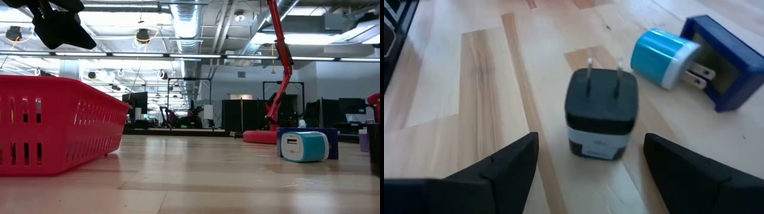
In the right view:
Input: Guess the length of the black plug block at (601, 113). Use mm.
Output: 45 millimeters
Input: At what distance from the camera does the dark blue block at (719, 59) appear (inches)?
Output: 4.5 inches
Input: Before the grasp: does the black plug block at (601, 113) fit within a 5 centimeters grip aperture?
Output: Yep
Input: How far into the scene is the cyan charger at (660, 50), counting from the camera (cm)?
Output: 11.9 centimeters
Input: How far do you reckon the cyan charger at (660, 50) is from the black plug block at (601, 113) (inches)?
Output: 2.8 inches
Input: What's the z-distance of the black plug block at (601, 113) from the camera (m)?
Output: 0.076 meters
